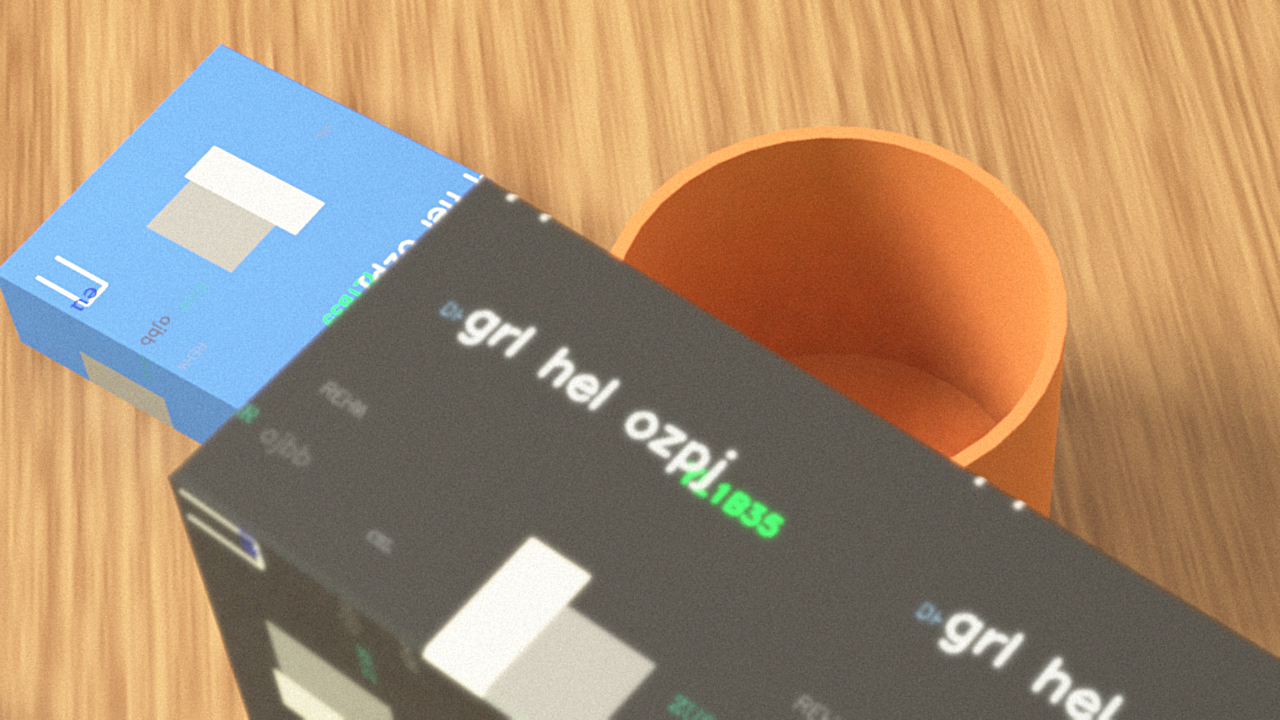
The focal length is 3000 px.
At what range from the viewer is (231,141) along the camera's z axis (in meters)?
0.686

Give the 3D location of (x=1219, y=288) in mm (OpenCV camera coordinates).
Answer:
(131, -16, 679)

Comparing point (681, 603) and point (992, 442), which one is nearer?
point (681, 603)

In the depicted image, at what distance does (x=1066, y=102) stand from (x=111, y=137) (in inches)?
9.06

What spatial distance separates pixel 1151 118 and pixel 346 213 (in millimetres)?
192

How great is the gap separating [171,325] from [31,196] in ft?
0.264

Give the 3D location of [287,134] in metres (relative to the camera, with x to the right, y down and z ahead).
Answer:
(-0.081, -0.052, 0.687)

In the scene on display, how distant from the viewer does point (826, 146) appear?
2.008ft

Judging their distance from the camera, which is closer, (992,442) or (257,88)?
(992,442)

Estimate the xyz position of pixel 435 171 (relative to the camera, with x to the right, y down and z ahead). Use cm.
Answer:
(-4.6, -4.3, 67.7)

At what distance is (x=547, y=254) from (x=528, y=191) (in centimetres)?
38.1

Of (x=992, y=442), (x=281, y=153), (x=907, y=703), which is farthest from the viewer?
(x=281, y=153)

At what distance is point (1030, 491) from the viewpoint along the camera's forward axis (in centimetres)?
59.3

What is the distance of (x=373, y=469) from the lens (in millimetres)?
313

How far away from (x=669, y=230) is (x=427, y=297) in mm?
288

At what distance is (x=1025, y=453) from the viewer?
1.894 ft

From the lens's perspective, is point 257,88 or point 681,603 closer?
point 681,603

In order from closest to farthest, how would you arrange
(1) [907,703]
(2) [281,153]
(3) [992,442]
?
(1) [907,703]
(3) [992,442]
(2) [281,153]

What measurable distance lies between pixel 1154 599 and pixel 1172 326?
38.3 centimetres

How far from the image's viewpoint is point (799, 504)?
30.7 centimetres

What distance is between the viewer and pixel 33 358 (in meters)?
0.687

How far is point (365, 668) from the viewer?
1.031ft

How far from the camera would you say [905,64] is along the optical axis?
0.724 metres
